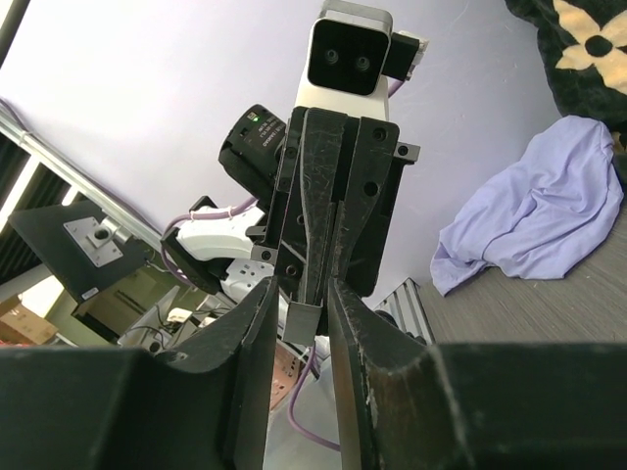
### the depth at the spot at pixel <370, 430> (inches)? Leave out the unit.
2.4

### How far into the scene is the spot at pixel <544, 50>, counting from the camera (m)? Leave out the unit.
0.579

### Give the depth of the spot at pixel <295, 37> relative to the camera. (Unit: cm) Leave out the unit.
66.8

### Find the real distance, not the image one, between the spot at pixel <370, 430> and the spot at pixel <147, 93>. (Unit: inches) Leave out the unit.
31.5

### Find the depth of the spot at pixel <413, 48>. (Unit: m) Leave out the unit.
0.208

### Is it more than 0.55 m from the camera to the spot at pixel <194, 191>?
yes

